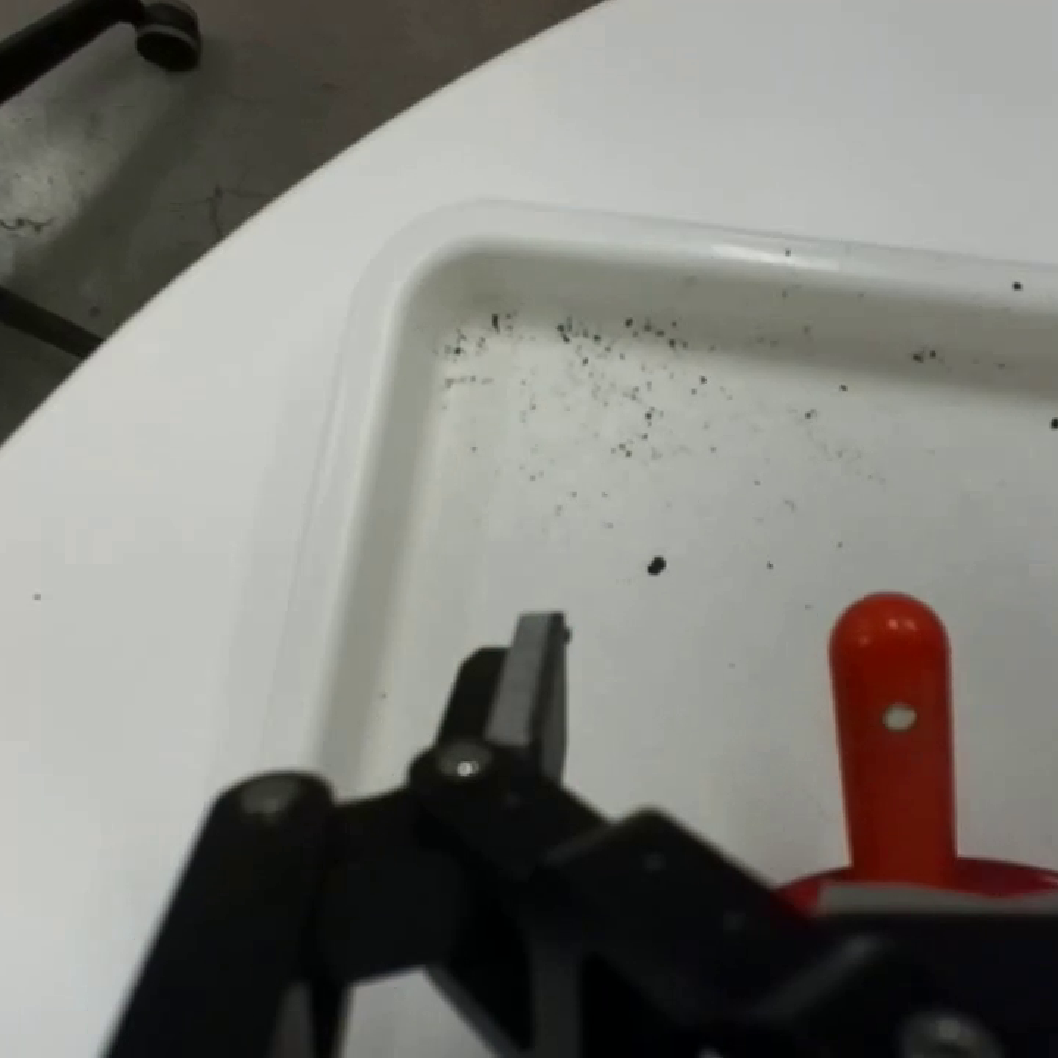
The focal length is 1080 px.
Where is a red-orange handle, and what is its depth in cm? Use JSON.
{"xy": [891, 670], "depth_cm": 15.4}
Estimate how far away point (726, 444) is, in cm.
25.6
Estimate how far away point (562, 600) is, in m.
0.250
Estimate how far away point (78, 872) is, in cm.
24.6
